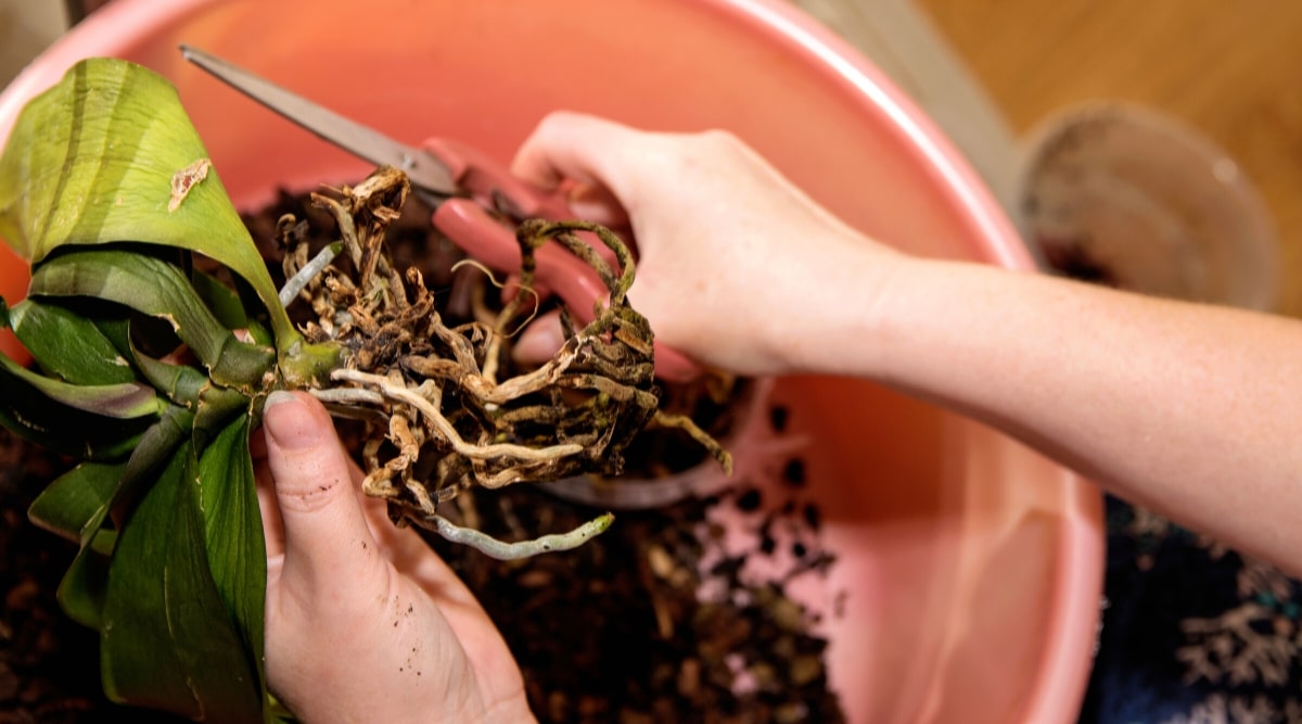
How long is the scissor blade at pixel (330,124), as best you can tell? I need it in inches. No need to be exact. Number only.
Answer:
4
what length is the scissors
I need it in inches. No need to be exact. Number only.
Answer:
8
